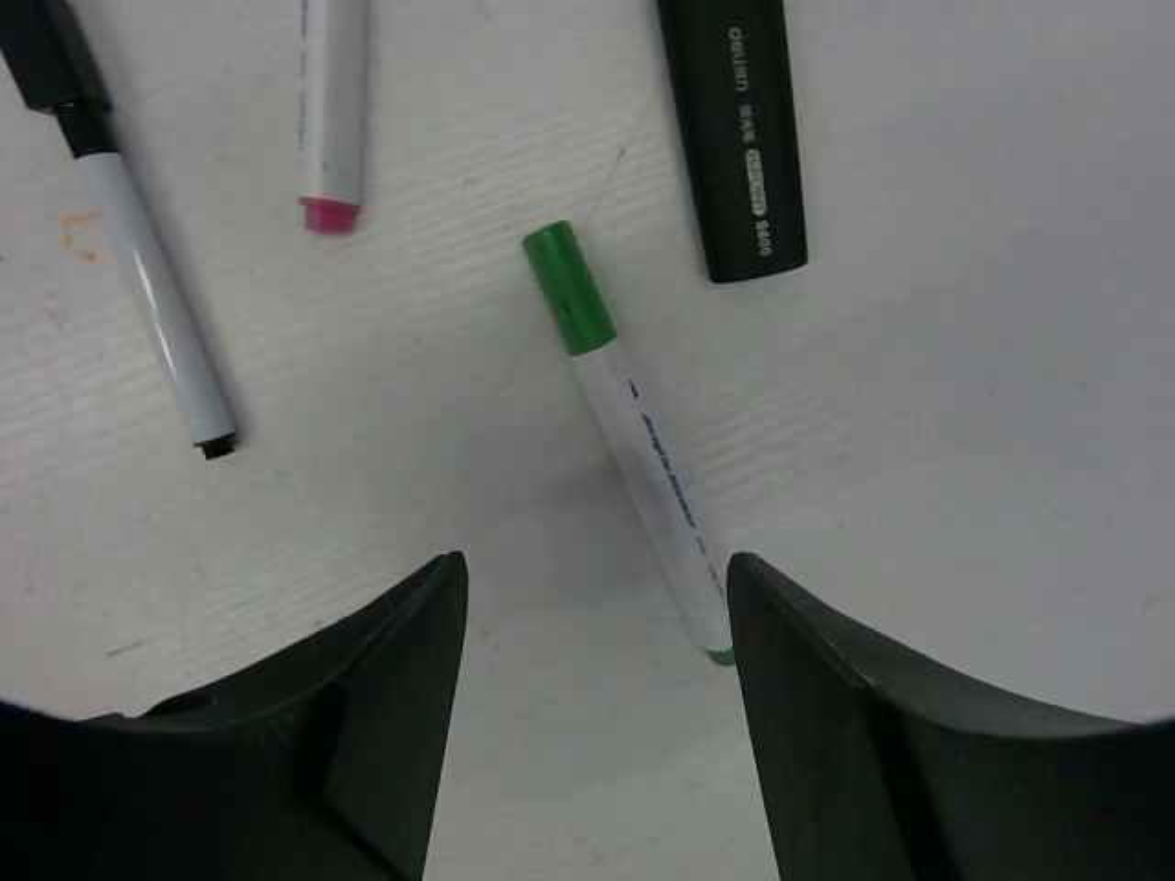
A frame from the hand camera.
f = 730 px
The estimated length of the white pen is 13 cm.
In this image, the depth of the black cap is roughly 15 cm.
